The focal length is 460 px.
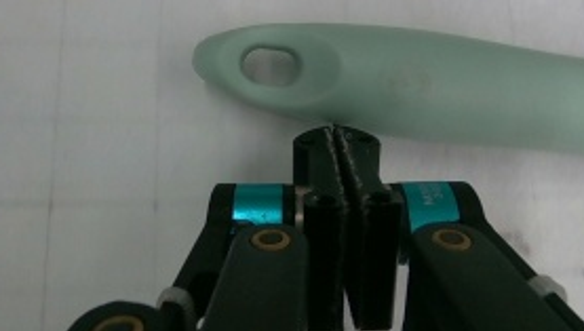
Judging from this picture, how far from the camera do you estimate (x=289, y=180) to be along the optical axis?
0.10m

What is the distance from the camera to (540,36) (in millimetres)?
126

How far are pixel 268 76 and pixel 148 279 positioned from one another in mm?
56

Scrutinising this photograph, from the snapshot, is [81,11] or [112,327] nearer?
[112,327]

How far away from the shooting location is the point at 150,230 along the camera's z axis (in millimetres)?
106

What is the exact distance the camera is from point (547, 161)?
0.400 ft

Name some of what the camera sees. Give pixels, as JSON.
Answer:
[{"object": "pale green handle", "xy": [473, 91]}]

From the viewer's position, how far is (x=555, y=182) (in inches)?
4.75

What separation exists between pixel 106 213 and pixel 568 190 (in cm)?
11.6

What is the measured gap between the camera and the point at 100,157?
4.24 inches

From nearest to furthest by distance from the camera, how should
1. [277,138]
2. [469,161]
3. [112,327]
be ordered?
[112,327]
[277,138]
[469,161]

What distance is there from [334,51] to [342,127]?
0.02 meters

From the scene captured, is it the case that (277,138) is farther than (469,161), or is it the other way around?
(469,161)

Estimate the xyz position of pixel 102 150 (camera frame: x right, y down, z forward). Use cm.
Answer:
(-4.5, -0.4, 10.8)

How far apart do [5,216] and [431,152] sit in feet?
0.34

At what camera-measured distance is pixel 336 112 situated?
0.320 ft

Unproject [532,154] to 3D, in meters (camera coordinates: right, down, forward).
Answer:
(0.064, -0.003, 0.122)

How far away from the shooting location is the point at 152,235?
106mm
